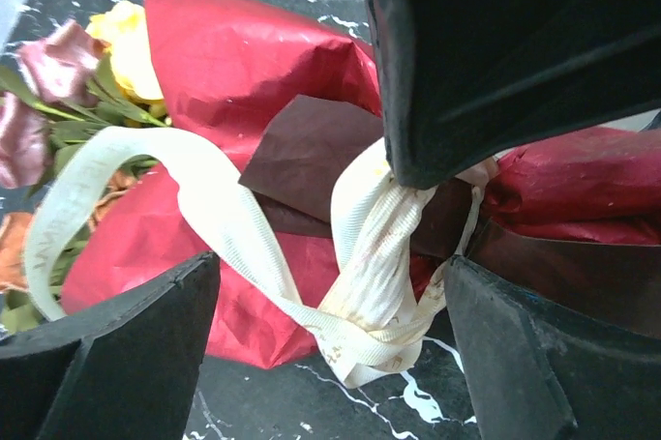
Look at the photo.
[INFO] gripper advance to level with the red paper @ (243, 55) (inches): 3.4
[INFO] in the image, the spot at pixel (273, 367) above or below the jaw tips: below
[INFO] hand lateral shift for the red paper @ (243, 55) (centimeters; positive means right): -3.9
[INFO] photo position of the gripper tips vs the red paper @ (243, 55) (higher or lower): lower
